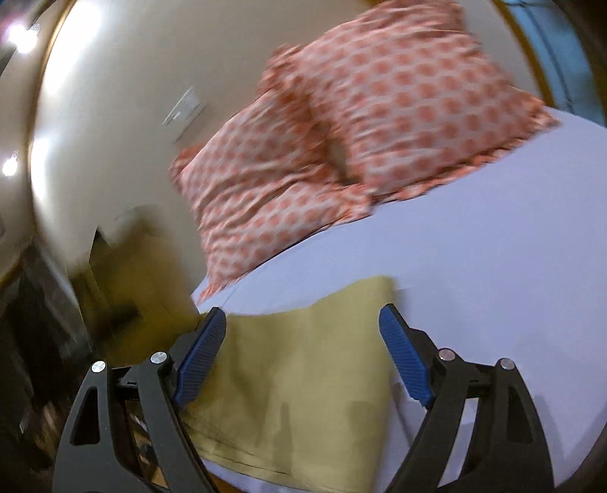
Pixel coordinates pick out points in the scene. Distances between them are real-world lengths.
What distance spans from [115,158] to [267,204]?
739mm

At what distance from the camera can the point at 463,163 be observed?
0.985ft

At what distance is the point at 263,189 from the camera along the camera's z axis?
0.54 metres

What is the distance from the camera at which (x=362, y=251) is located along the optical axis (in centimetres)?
32.7

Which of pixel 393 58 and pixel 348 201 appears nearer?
pixel 393 58

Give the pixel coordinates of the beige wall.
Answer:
(114,113)

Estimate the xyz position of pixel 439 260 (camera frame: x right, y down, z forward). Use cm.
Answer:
(14.5, 1.5, 22.1)

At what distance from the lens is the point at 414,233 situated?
0.28 meters

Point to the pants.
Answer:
(304,379)

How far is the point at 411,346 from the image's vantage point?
7.8 centimetres

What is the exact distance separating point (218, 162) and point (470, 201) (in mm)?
554

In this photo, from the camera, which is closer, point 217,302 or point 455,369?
point 455,369

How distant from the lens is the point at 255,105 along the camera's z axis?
1.550 ft

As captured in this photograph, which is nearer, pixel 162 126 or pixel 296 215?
pixel 296 215

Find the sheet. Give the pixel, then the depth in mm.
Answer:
(493, 284), 153 mm

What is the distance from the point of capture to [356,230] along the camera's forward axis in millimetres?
387

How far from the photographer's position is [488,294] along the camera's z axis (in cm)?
15.1

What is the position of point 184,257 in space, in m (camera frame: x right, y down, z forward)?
(-0.513, 0.047, 0.913)

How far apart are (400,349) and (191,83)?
751mm

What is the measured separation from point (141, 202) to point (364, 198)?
2.809ft
